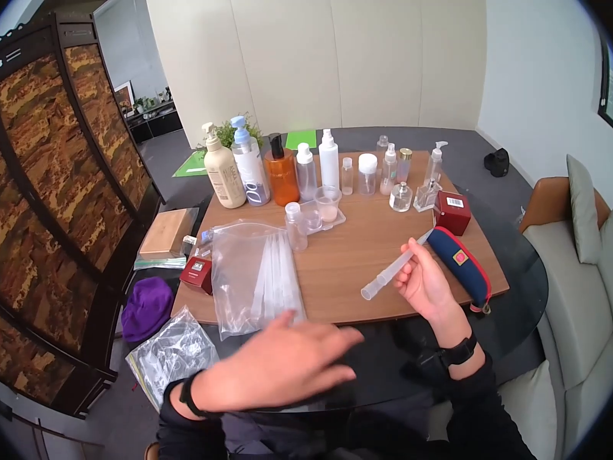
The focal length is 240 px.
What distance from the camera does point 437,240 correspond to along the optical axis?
17.25 inches

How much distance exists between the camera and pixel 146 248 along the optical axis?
1.669ft

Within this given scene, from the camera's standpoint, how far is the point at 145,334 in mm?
388

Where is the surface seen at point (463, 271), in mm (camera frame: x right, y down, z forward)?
(310, 83, 384)

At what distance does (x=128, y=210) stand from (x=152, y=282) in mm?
1080

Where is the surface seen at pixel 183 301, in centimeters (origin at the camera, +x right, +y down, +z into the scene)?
(-26.7, 15.8, 44.8)

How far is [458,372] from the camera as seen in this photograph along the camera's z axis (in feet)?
0.853

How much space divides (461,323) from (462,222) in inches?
10.44

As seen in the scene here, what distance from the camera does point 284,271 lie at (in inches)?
18.02

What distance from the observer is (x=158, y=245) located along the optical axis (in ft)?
1.679

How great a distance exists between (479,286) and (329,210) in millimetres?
379

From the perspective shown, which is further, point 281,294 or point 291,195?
point 291,195

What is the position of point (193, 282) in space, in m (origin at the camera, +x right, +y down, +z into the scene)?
(-0.221, 0.106, 0.418)

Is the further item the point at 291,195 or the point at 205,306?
the point at 291,195

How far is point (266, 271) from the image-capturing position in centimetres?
45.3

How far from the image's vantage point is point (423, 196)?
0.522 metres

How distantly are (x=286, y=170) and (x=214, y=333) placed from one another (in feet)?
1.311

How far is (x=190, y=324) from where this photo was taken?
15.66 inches

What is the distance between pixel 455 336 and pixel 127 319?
63.0 cm

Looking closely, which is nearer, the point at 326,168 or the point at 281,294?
the point at 281,294

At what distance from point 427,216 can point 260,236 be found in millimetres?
414
